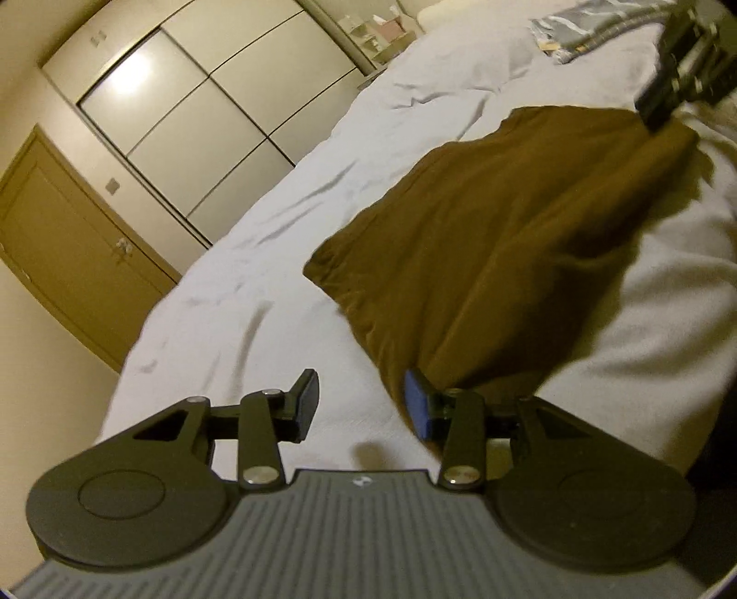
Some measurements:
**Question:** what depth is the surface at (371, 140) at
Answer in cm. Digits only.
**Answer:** 82.7

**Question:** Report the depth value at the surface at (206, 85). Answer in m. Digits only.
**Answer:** 1.753

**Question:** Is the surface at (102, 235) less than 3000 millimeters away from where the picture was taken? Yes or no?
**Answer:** yes

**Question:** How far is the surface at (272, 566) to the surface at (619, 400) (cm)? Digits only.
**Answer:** 15.7

